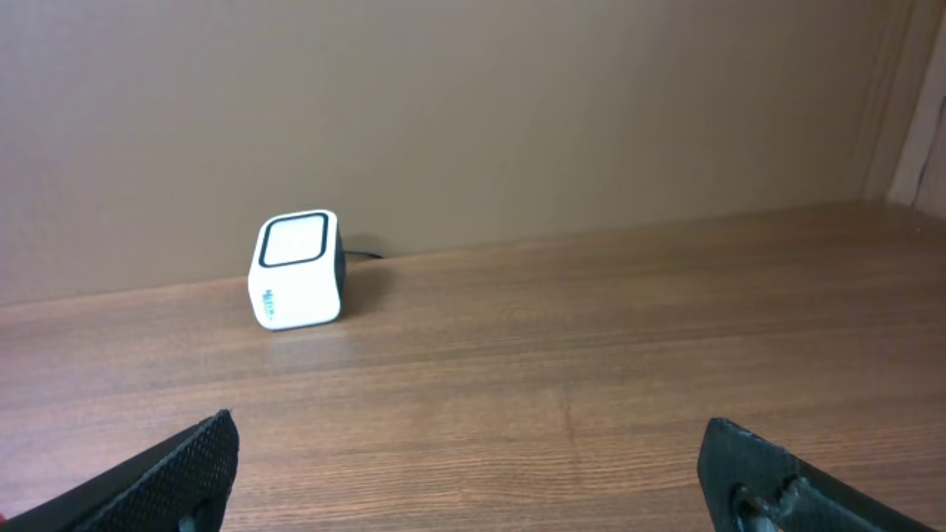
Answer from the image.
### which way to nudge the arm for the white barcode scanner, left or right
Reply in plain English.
The side of the gripper that the white barcode scanner is on is the left.

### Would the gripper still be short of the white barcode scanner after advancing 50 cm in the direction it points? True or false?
false

